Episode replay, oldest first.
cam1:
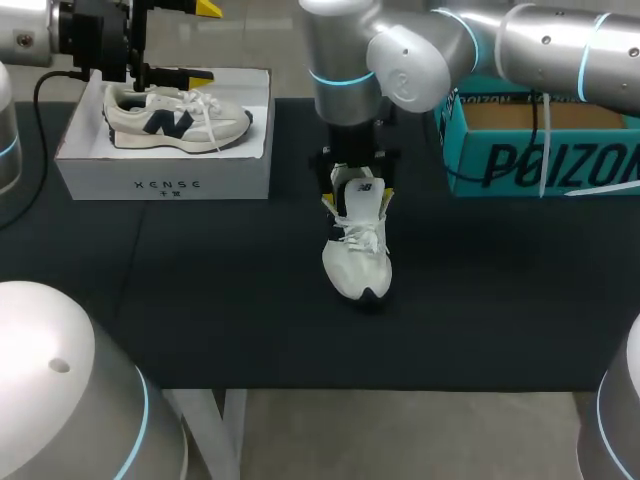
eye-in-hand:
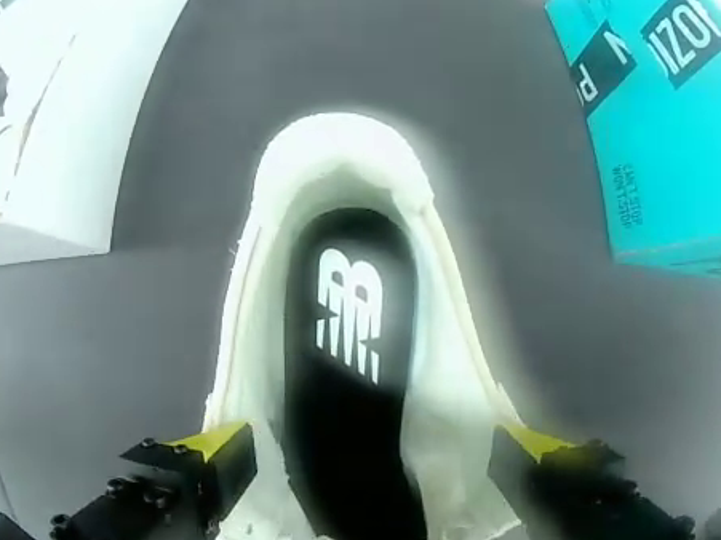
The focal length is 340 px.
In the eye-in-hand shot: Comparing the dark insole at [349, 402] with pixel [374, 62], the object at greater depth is pixel [374, 62].
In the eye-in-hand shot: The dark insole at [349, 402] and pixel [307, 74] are 20.9 cm apart.
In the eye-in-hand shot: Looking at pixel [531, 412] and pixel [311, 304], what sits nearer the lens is pixel [311, 304].
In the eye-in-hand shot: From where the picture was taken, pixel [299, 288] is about 15.0 cm away.
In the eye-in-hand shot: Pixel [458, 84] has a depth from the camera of 21.3 cm.
